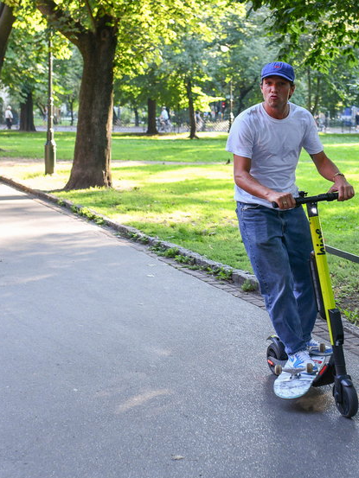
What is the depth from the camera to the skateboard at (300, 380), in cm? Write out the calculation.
Opposite edges: (272, 386), (328, 362)
Physical size parallel to the image plane ≈ 36.2 cm
Size in the image = √((328 - 272)² + (386 - 362)²) = 61 px
Focal length ≈ 840 px
Distance = focal length · physical size / size in the image = 840 · 36.2 / 61 = 498.5 cm
